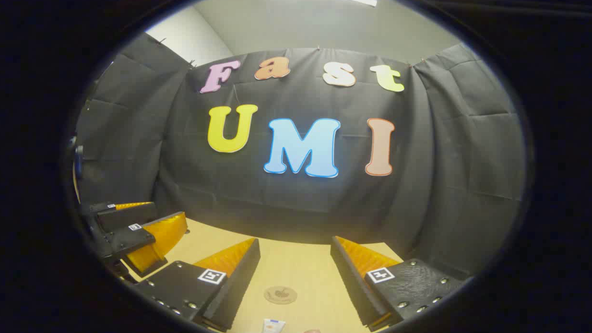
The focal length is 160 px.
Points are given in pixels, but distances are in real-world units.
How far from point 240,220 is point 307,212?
0.376 m

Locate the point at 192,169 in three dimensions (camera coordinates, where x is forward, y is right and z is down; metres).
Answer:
(0.800, -0.642, 0.013)

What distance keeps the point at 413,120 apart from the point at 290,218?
889 millimetres

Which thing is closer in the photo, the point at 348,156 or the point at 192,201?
the point at 348,156

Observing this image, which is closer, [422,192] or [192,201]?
[422,192]

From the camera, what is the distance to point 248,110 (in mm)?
814

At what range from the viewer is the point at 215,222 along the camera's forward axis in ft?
2.512

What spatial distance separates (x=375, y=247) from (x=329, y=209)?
0.308 meters

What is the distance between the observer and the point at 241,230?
0.749m

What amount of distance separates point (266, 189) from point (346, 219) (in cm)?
42.4

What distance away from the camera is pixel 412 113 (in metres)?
0.637

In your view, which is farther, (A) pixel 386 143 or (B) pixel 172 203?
(B) pixel 172 203

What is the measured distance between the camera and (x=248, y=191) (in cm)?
77.3

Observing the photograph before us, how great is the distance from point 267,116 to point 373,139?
56.7cm

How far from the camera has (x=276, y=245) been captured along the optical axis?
582mm

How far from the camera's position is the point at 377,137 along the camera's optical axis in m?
0.664

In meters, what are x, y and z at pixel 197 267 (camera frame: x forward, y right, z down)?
(0.060, -0.061, 0.070)

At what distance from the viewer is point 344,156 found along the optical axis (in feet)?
2.247

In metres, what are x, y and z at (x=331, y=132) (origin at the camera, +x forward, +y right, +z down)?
(0.712, 0.169, -0.185)

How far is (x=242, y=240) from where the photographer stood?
22.42 inches

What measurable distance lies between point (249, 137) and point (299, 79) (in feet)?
1.607
